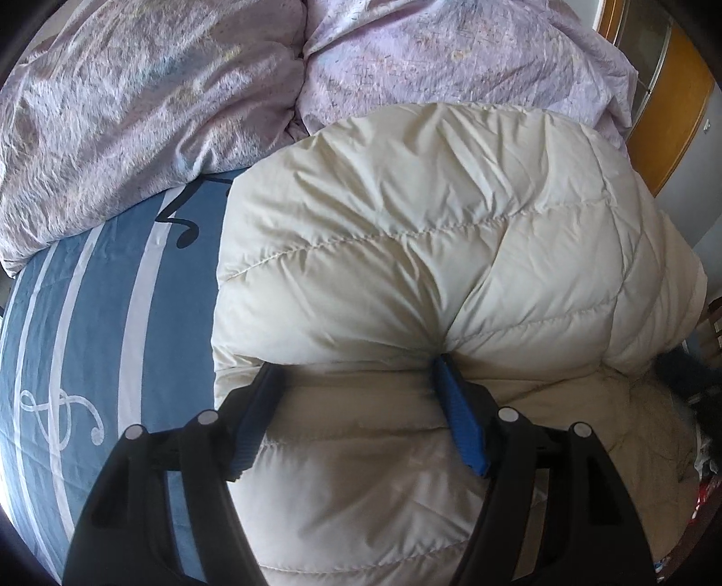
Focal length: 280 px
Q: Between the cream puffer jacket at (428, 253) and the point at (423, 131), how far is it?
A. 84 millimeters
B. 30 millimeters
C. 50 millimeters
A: C
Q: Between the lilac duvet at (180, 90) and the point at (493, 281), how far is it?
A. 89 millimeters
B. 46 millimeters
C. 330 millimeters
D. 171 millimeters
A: C
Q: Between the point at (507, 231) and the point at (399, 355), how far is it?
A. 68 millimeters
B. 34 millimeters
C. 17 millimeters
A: A
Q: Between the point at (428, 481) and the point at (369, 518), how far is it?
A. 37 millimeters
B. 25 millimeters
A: B
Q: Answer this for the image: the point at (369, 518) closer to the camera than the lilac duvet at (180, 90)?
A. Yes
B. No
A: A
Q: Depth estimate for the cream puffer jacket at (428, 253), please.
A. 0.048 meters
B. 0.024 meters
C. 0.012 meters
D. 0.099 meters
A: D
